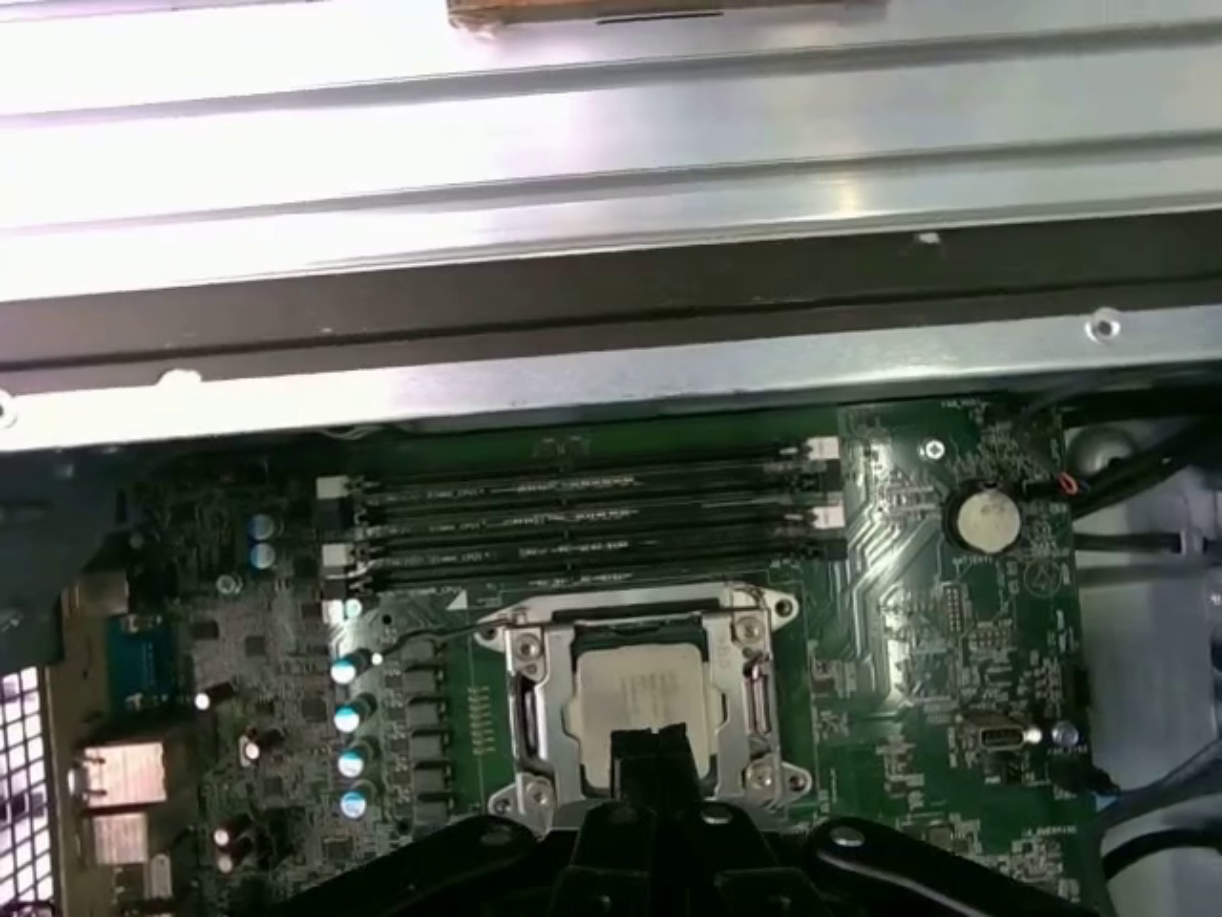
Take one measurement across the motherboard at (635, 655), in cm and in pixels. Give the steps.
Real size ≈ 30.5 cm
Endpoints: (111, 665), (1079, 647)
Apparent size = √((1079 − 111)² + (665 − 647)²) = 968 px
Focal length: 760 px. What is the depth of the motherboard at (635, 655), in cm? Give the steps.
Depth = focal length × real size / apparent size = 760 × 30.5 / 968 = 23.9 cm
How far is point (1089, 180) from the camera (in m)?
0.269
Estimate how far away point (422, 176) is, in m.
0.267
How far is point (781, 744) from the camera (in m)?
0.240
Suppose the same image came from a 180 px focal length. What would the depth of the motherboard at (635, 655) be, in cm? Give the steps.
Depth = focal length × real size / apparent size = 180 × 30.5 / 968 = 5.7 cm
